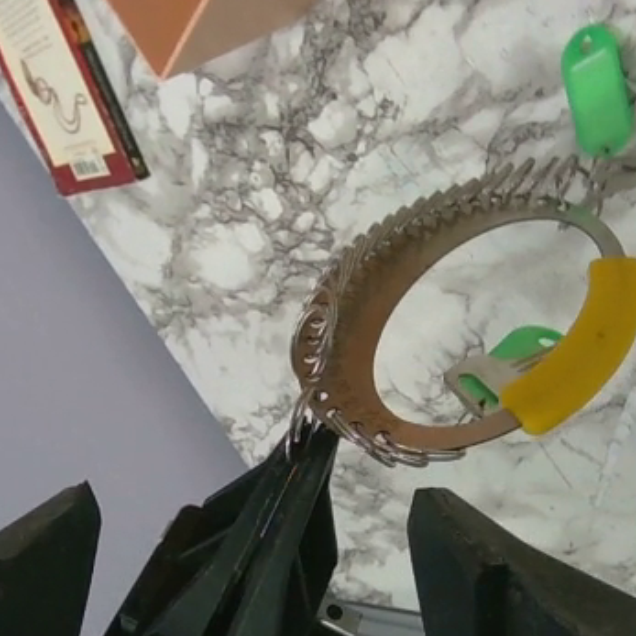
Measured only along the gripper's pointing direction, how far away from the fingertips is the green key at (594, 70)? Approx. 17.4 centimetres.
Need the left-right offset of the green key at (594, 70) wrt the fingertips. Approximately 12.0 centimetres right.
